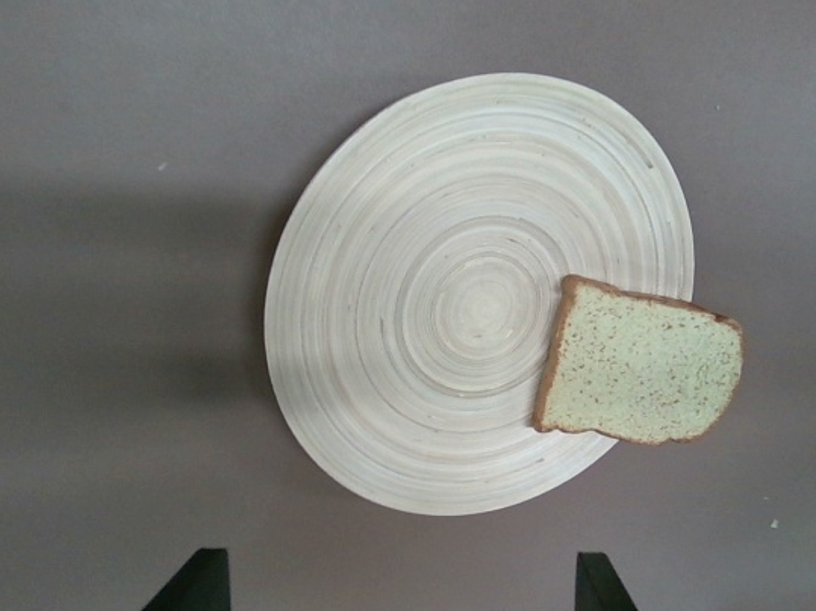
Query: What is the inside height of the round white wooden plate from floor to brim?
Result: roughly 3.0 cm
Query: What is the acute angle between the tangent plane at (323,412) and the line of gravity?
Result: roughly 68°
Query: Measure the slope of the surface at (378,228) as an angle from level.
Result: roughly 18°
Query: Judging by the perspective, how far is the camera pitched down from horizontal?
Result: roughly 65°
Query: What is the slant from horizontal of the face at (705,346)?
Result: roughly 17°
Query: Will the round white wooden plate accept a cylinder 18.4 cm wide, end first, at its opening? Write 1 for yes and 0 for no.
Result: 1
